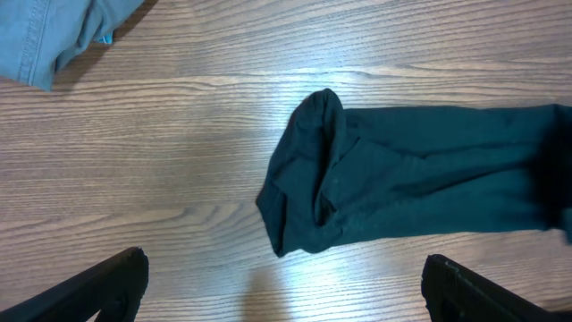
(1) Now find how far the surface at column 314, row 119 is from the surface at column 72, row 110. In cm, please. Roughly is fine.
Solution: About 29 centimeters.
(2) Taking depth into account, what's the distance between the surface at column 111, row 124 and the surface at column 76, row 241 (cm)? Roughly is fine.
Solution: About 15 centimeters.
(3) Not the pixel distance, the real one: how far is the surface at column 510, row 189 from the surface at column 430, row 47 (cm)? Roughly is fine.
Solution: About 22 centimeters.
